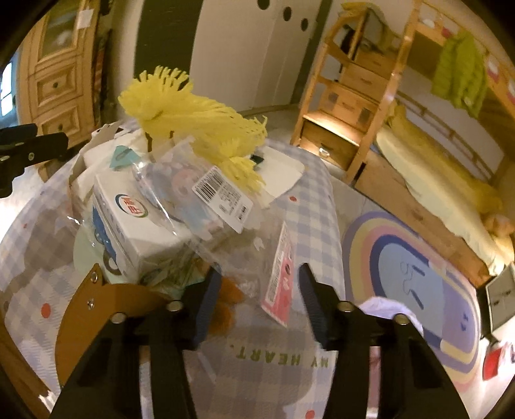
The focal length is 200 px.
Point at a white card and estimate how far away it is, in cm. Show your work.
Location: (213, 188)
Edges: (202, 176), (246, 219)
Apparent span = √((246 - 202)² + (219 - 176)²) = 62 px
Actual span ≈ 4.0 cm
Distance = focal length × actual span / apparent span = 200 × 4.0 / 62 = 12.9 cm
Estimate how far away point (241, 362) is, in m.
0.112
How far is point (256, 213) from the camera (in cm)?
14.8
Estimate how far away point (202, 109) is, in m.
0.147
